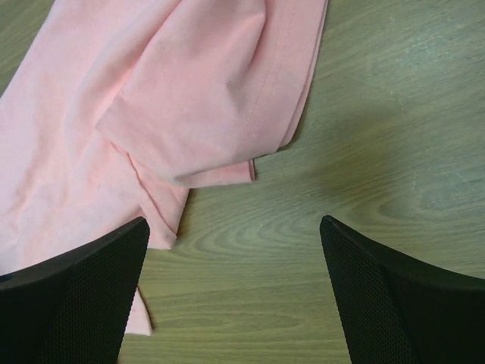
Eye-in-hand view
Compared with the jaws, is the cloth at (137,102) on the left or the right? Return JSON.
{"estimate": "left"}
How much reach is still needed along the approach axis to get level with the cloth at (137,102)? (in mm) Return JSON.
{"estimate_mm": 111}
